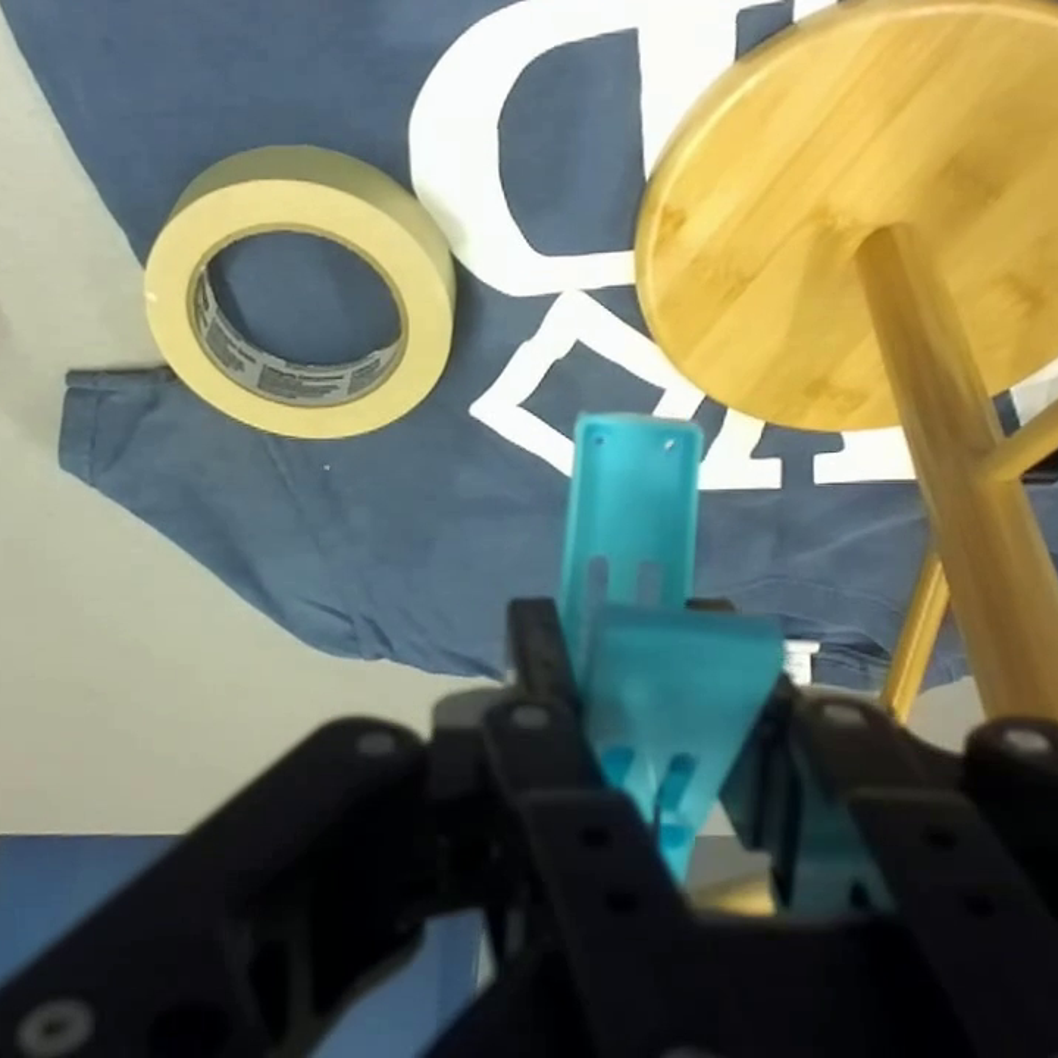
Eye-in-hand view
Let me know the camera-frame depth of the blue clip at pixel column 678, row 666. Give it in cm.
13.9
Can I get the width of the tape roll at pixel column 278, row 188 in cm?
11.1
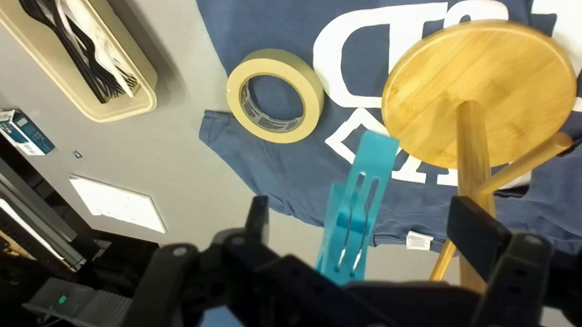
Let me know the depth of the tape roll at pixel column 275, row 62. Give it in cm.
34.7
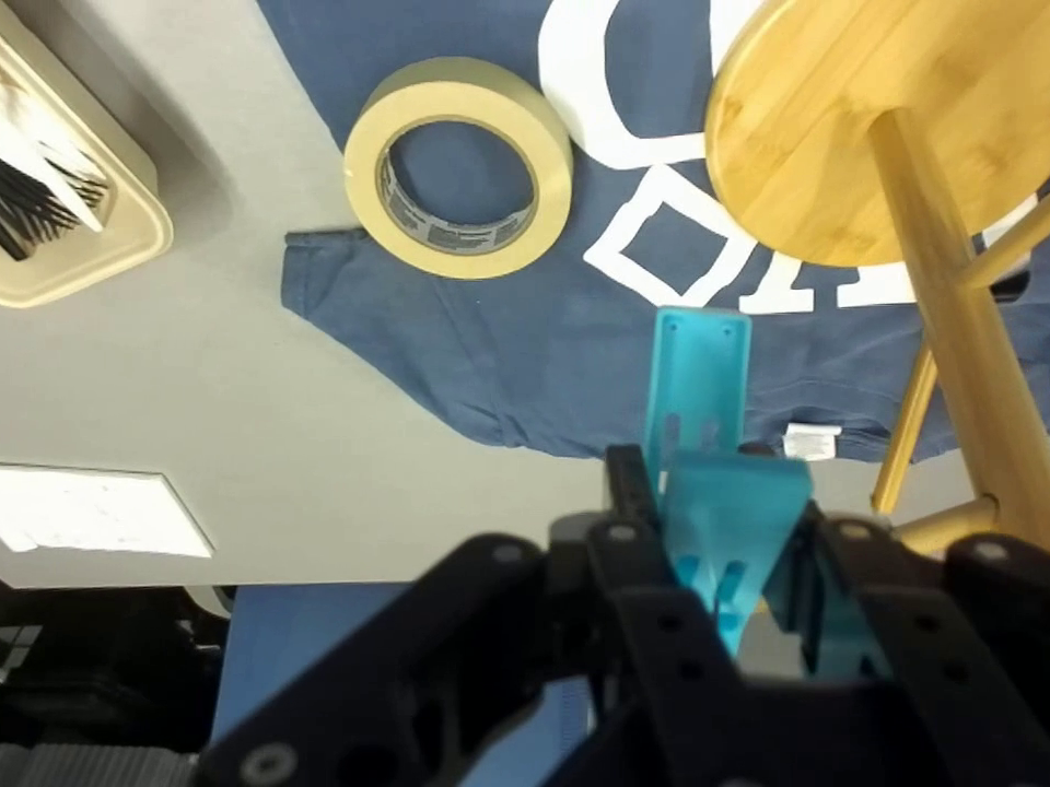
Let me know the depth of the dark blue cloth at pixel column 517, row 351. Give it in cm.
51.7
